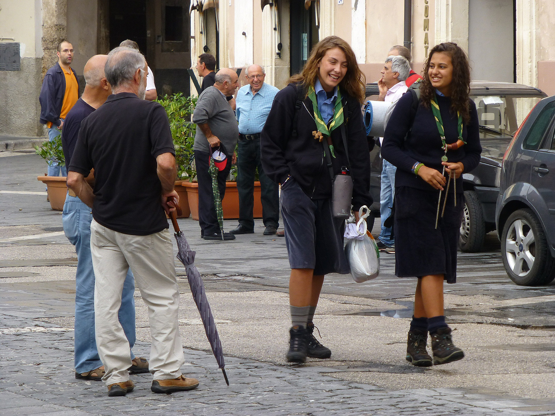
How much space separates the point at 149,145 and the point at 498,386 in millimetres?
2161

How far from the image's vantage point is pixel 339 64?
11.2 metres

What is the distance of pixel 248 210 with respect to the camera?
23.3 metres

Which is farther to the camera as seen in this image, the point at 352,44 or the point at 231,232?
the point at 352,44

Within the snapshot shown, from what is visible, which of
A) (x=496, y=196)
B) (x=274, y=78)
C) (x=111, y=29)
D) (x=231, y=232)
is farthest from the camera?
(x=111, y=29)

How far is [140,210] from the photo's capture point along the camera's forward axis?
9732 millimetres

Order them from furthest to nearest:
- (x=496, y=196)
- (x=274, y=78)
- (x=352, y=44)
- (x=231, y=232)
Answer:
1. (x=274, y=78)
2. (x=352, y=44)
3. (x=231, y=232)
4. (x=496, y=196)

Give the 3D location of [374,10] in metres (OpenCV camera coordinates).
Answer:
(1.66, -3.40, 33.09)

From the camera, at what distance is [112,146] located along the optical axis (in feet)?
31.8

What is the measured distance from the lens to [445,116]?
11.0 m

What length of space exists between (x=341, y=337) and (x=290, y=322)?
1.05 metres

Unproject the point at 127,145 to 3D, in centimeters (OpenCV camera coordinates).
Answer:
(-75, -31, 966)

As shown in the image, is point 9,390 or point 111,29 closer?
point 9,390

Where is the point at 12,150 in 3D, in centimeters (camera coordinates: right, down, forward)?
(-682, -148, 4946)

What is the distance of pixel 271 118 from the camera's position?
442 inches

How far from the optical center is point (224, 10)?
46417 millimetres

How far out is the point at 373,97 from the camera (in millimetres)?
22882

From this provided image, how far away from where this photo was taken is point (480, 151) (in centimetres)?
1135

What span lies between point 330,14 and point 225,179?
13701 mm

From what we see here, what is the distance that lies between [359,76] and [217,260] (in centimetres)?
840

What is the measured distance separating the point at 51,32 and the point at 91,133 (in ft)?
145

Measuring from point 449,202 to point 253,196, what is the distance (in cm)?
1254

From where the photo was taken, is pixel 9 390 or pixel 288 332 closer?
pixel 9 390
